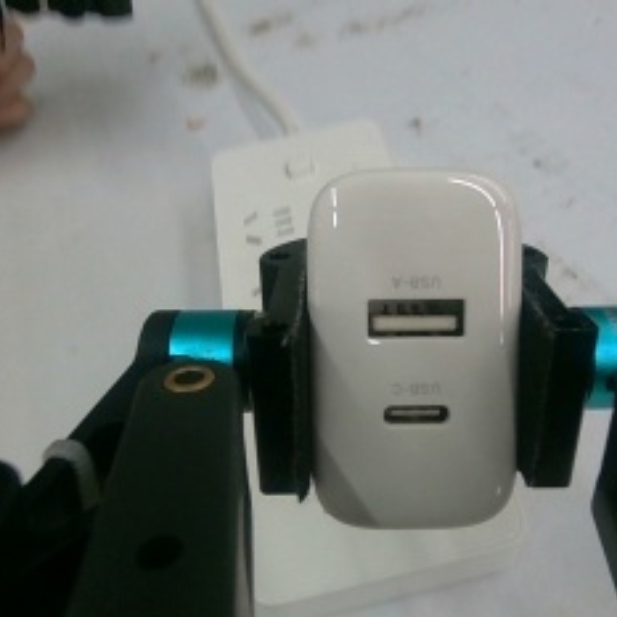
The breadth of the adapter seen at (411,287) is about 3.2 cm.
The real-world distance between the power strip seen at (271,176) and the adapter seen at (411,287) is approximately 20.0 cm.
Seen from the camera, the power strip seen at (271,176) lies at a depth of 27.5 cm.
The span of the adapter seen at (411,287) along its longest direction is 5.9 cm.
